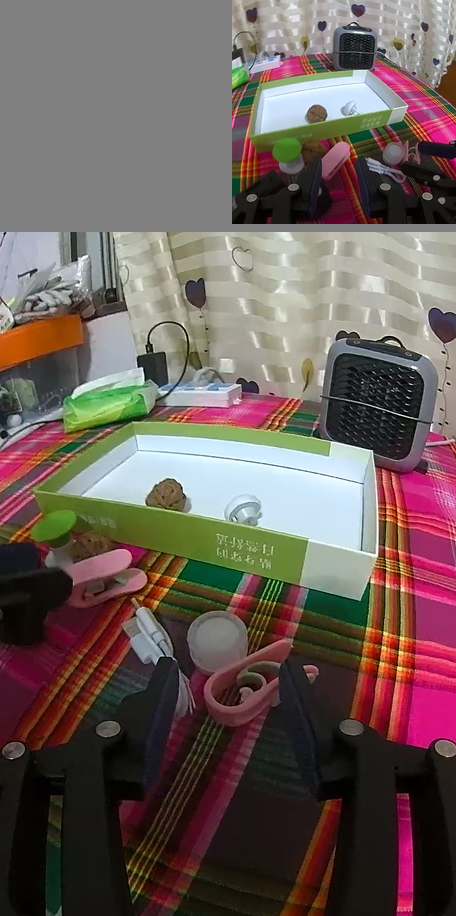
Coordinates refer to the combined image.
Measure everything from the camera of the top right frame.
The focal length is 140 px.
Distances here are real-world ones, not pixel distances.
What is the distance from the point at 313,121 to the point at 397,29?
674mm

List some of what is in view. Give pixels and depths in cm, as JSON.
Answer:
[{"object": "power strip", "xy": [265, 66], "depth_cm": 38.7}, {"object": "flat pink clip", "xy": [336, 159], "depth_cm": 14.5}, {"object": "walnut", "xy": [316, 113], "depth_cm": 20.2}, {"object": "grey heater", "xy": [354, 51], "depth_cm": 34.1}, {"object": "small white knob", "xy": [350, 108], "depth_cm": 22.3}]

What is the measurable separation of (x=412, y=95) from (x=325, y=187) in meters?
0.300

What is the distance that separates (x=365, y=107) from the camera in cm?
25.8

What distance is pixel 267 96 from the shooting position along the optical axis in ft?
0.856

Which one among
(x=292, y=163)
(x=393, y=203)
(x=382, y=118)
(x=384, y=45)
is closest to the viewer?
(x=393, y=203)

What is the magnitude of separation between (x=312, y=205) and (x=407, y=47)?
827 millimetres

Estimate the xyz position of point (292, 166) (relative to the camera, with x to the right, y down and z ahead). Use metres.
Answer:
(-0.060, 0.064, 0.148)

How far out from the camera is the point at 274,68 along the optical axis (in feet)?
1.328

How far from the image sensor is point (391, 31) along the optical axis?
1.930 feet

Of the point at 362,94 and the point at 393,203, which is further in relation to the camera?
the point at 362,94

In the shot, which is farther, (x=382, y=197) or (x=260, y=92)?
(x=260, y=92)

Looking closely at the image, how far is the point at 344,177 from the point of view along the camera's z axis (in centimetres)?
15.1

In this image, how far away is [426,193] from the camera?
62 mm

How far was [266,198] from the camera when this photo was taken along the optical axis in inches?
2.42

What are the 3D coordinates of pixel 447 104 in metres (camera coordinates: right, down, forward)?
(0.290, -0.029, 0.317)

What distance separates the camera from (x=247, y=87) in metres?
0.301

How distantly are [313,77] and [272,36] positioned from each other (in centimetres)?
33.3
